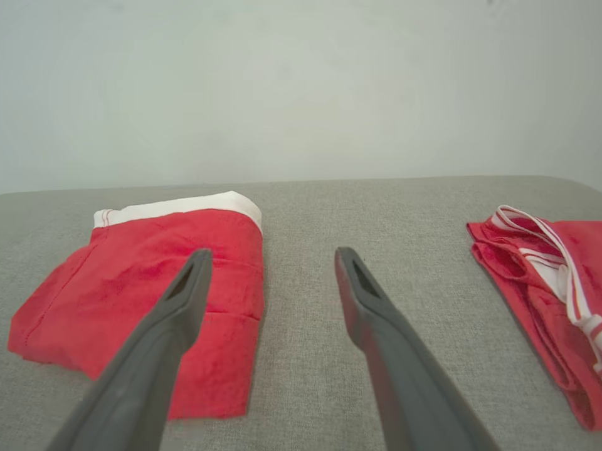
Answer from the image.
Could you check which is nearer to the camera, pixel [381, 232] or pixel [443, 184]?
pixel [381, 232]

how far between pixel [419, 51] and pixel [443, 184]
239 millimeters

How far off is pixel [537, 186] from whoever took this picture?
422 millimeters

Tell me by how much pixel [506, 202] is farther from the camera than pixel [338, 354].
163 millimeters

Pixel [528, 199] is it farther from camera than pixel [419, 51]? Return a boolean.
false

